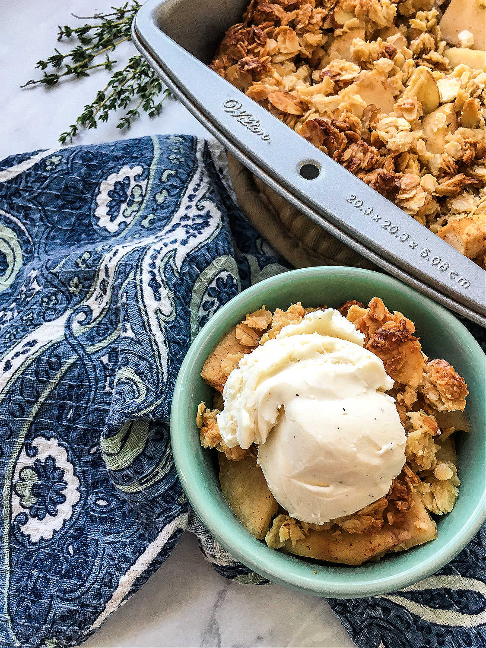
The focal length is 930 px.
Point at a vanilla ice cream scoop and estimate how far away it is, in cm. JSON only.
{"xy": [316, 417], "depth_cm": 28.6}
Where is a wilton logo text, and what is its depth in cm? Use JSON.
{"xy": [245, 119], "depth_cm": 34.2}
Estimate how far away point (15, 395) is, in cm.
36.0
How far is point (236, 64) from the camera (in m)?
0.370
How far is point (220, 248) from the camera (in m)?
0.372
